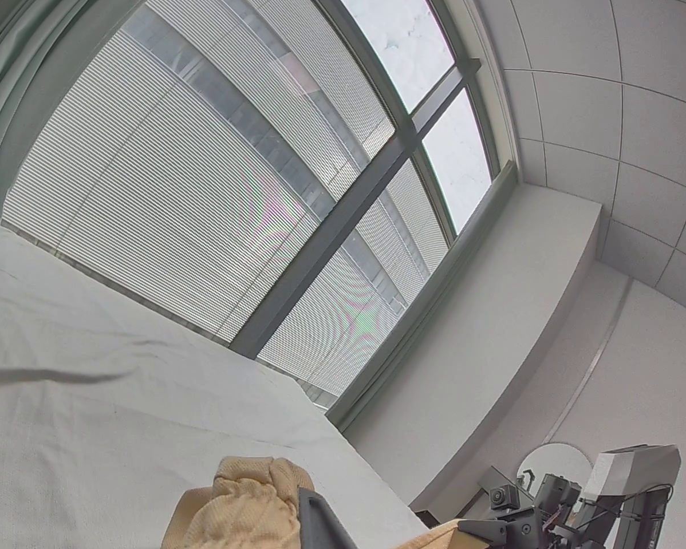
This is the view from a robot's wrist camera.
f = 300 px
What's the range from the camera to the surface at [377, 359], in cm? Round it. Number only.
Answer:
212
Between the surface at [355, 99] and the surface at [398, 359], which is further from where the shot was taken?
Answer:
surface at [398, 359]
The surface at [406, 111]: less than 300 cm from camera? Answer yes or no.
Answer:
Yes.
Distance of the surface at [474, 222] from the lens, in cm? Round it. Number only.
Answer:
242
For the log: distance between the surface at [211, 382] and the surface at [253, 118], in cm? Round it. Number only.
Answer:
109
